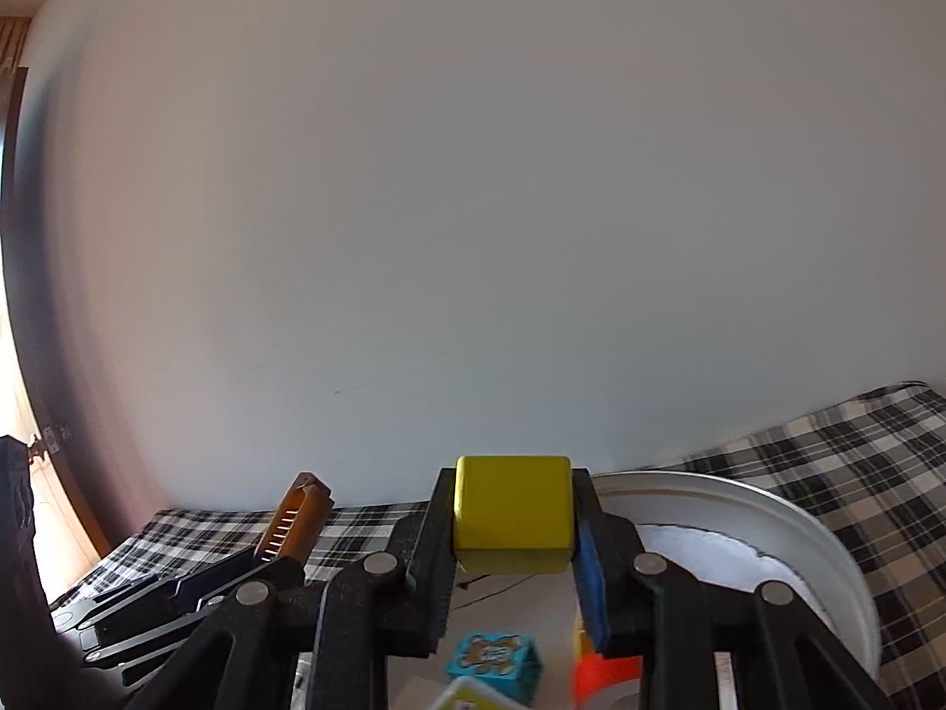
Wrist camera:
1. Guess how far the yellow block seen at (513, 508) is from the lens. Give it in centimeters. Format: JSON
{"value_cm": 9.8}
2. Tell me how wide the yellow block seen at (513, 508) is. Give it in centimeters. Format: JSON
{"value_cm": 2.8}
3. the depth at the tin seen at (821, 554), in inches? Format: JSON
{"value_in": 6.1}
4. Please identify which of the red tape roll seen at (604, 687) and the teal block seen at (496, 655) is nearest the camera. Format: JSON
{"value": "red tape roll"}
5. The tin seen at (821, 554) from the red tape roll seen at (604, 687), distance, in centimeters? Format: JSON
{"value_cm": 12.3}
